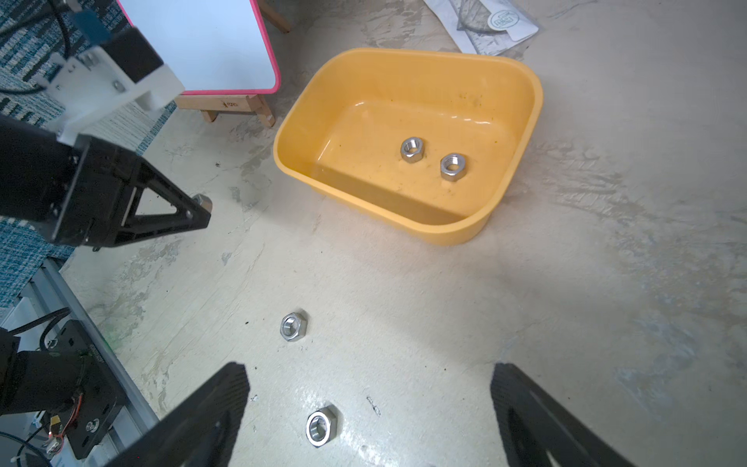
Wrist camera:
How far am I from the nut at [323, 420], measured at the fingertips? about 182 mm
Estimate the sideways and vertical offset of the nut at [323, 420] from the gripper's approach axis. left by 43 mm, down by 159 mm
